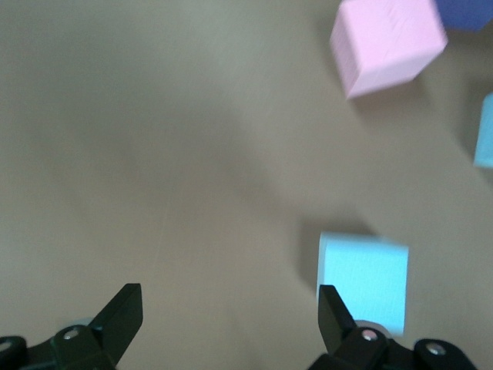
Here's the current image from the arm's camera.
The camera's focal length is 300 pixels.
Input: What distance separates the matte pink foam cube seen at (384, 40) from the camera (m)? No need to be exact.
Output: Looks like 0.23 metres.
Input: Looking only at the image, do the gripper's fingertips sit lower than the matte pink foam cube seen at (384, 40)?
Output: Yes.
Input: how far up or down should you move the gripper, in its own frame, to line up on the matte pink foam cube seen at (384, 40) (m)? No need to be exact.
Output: It's 0.17 metres up.
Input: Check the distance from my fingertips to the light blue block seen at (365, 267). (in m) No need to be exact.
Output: 0.12 metres away.
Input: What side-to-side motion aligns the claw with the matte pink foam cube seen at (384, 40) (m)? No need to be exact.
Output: Roughly 0.11 metres to the right.
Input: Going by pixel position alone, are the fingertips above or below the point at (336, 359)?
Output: The fingertips appear above the point at (336, 359) in the photo.
